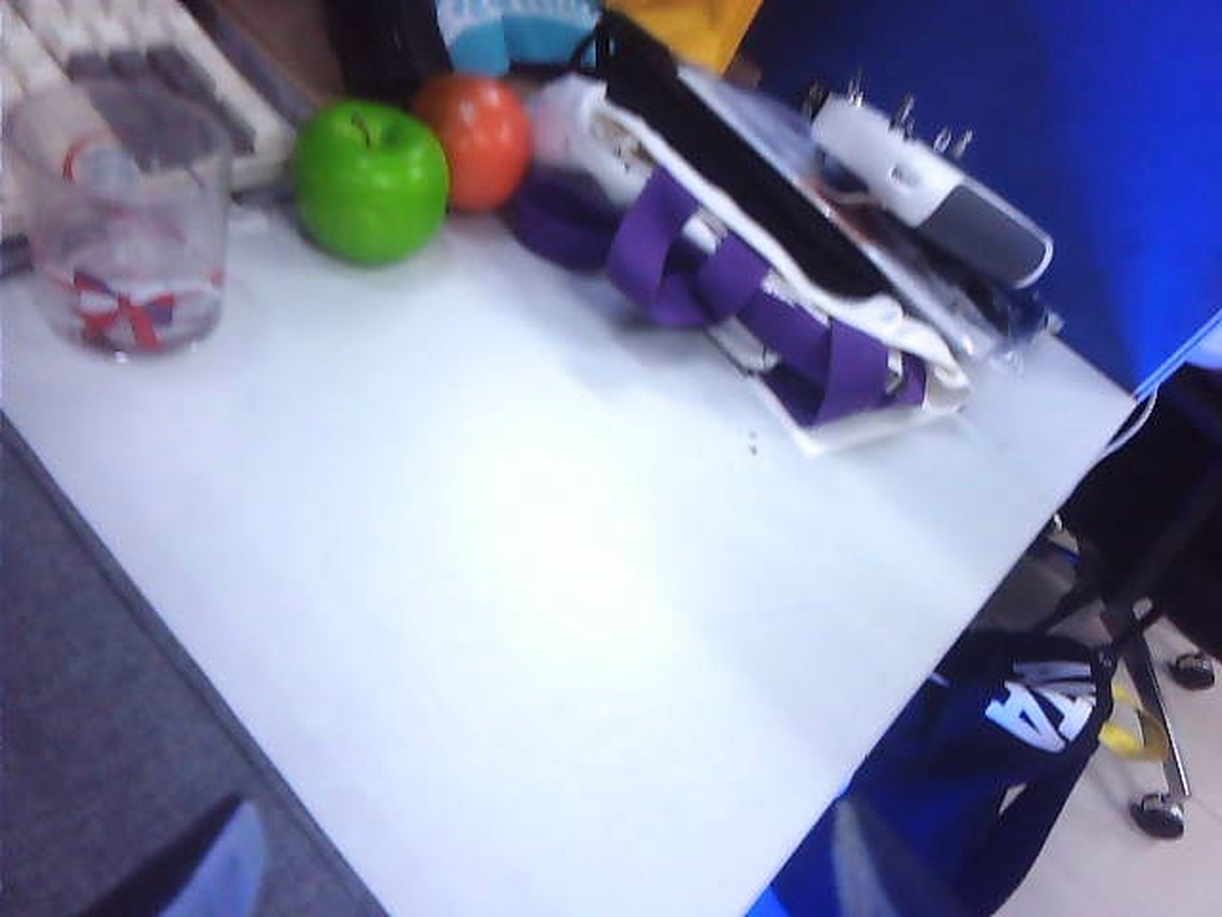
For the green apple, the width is 7.6 centimeters.
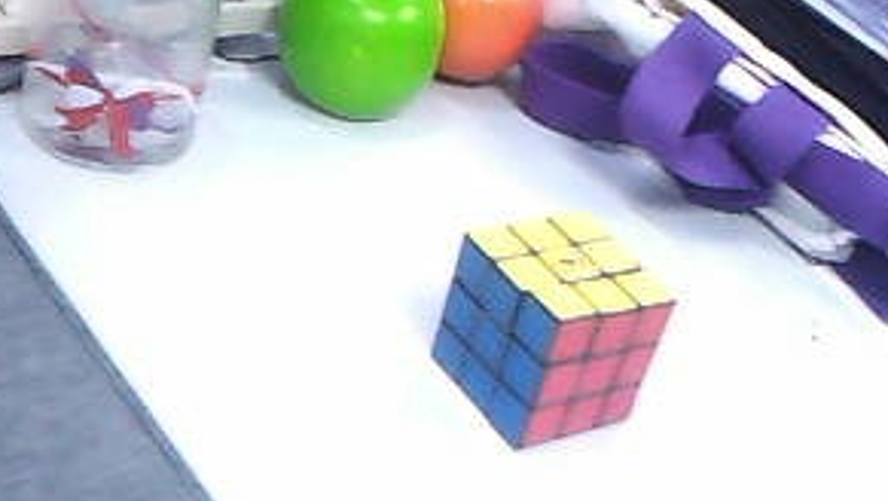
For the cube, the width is 8.9 centimeters.
